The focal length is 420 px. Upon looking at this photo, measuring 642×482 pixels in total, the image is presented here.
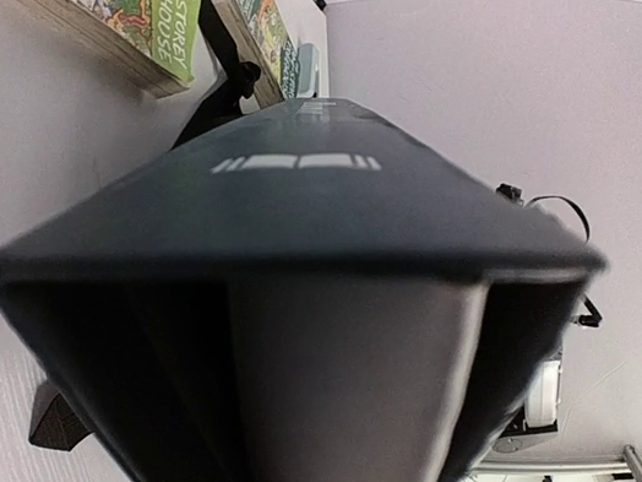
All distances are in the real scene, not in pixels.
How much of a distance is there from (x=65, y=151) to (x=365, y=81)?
717 mm

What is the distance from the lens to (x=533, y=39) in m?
0.729

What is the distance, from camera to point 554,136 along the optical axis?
0.739m

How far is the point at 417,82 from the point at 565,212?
403 mm

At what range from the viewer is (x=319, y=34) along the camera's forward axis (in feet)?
2.525

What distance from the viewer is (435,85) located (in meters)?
0.802

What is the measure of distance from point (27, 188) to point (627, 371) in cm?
104.1

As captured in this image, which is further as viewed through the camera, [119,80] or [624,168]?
[624,168]

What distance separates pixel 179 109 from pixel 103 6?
0.142 meters

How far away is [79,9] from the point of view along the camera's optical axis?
0.667 ft

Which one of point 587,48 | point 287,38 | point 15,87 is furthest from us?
point 587,48

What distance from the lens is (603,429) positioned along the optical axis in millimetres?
738

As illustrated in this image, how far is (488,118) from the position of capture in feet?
2.550

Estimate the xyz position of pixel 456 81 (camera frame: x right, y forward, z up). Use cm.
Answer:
(28.1, 78.9, 32.7)

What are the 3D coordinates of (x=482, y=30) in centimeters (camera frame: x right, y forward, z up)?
(34.3, 75.9, 44.1)

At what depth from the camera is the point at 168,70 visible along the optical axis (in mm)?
295

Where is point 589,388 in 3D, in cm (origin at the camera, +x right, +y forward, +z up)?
(59.3, 74.7, -31.5)

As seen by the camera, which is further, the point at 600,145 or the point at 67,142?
the point at 600,145

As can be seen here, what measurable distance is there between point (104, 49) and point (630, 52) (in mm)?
954

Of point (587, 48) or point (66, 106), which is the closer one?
point (66, 106)

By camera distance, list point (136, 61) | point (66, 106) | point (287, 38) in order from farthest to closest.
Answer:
point (287, 38) → point (136, 61) → point (66, 106)

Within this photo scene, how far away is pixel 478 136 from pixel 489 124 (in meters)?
0.035

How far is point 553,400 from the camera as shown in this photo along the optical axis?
581 millimetres
